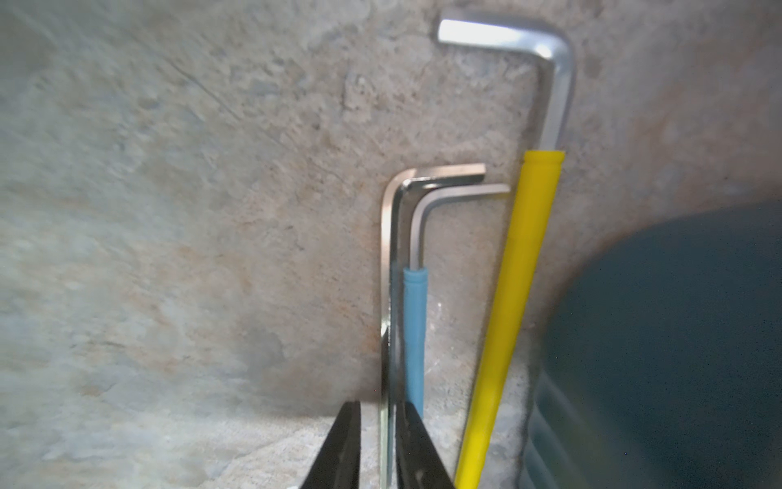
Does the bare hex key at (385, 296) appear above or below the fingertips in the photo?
above
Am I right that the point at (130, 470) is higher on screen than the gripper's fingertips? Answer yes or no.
no
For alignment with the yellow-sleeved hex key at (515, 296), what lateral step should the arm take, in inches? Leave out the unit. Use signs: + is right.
+1.5
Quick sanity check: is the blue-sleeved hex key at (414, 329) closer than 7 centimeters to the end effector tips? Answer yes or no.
yes
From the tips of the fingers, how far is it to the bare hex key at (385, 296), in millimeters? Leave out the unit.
39
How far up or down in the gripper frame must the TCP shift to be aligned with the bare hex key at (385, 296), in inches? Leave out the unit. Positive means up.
+1.5
